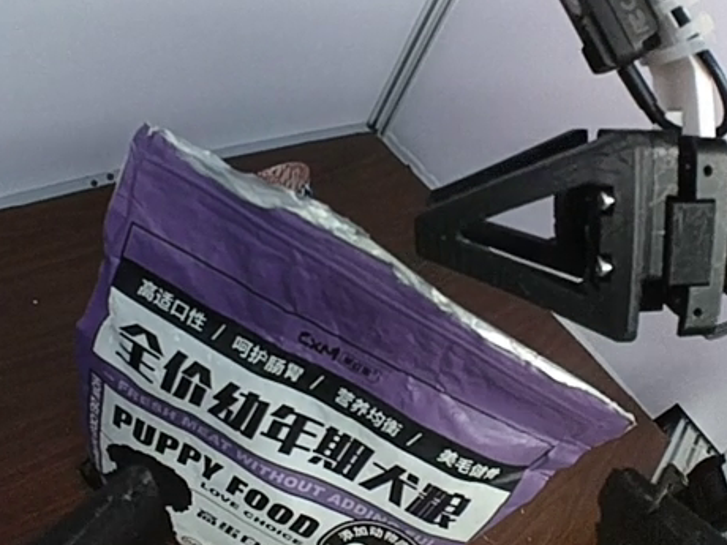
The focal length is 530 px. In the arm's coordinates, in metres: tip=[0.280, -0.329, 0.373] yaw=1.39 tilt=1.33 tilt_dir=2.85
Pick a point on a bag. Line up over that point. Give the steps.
Bag: pixel (334, 427)
Spot straight below the gripper: below the image
Offset right in the image: about 0.028 m
Offset up in the image: about 0.087 m
Image right, in the arm's axes = (cos(yaw), sin(yaw)) = (cos(1.39), sin(1.39)) = (0.180, 0.984)
Image up, in the arm's axes = (-sin(yaw), cos(yaw)) = (-0.984, 0.180)
Move = offset right * image right + offset up * image up = 0.028 * (0.180, 0.984) + 0.087 * (-0.984, 0.180) = (-0.081, 0.043) m
Goal = tip + move = (0.280, -0.329) + (-0.081, 0.043) = (0.199, -0.286) m
Length of the move = sqrt((-0.081)^2 + 0.043^2) = 0.092 m
Lined up to begin with (within 0.02 m)? 0.092 >= 0.02, so no
